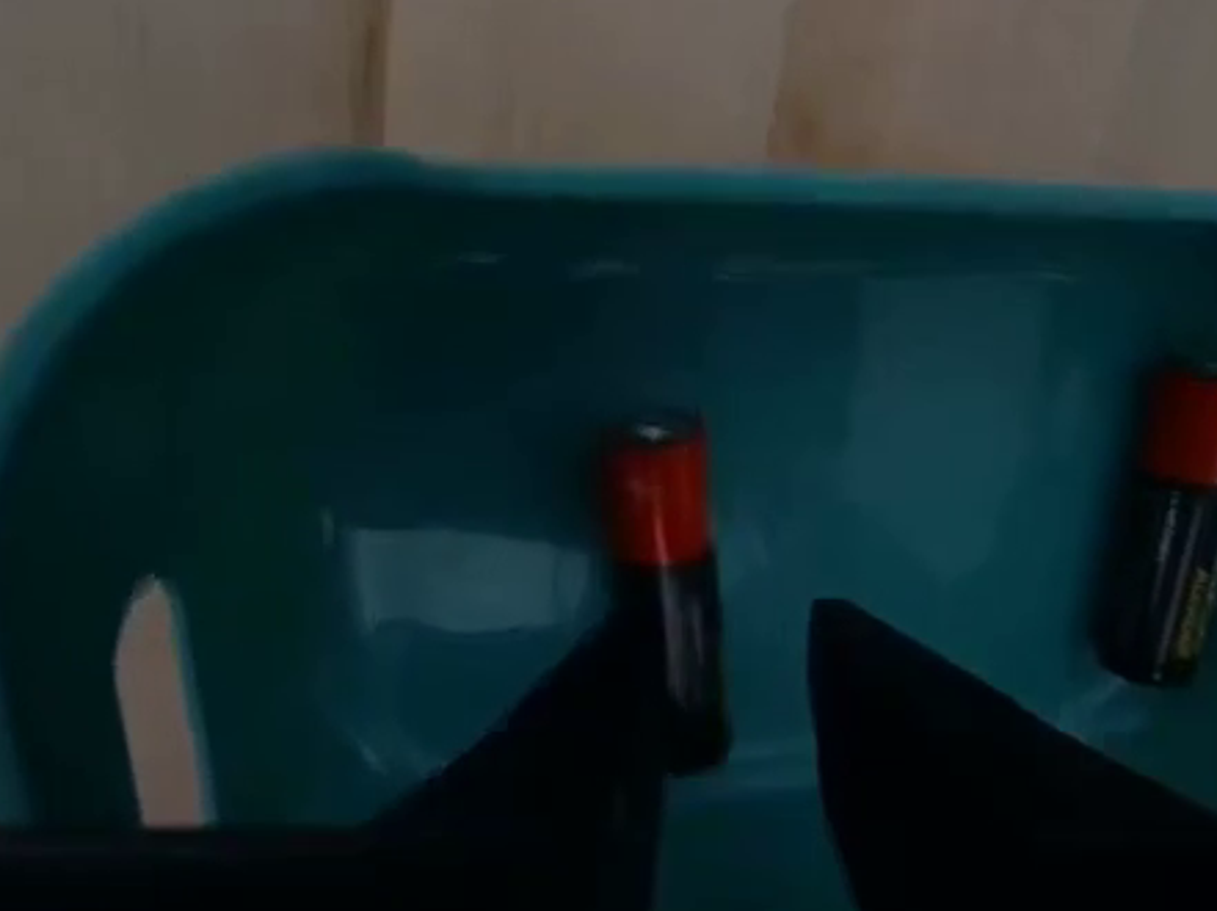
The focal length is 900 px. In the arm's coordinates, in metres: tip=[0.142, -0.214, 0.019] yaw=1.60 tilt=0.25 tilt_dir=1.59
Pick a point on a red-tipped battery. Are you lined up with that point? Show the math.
Red-tipped battery: at (663, 578)
Going straight down, the gripper lands at: (707, 609)
Offset right in the picture ≈ -0.006 m
Offset up in the picture ≈ 0.005 m
Picture right, in the arm's axes = (cos(yaw), sin(yaw)) = (cos(1.60), sin(1.60)) = (-0.029, 1.000)
Picture up, in the arm's axes = (-sin(yaw), cos(yaw)) = (-1.000, -0.029)
Move = offset right × picture right + offset up × picture up = -0.006 × (-0.029, 1.000) + 0.005 × (-1.000, -0.029) = (-0.005, -0.006) m
New position = tip + move = (0.142, -0.214) + (-0.005, -0.006) = (0.137, -0.220) m
Length of the move = √((-0.005)² + (-0.006)²) = 0.008 m
Lined up (within 0.02 m)? 0.008 < 0.02, so yes
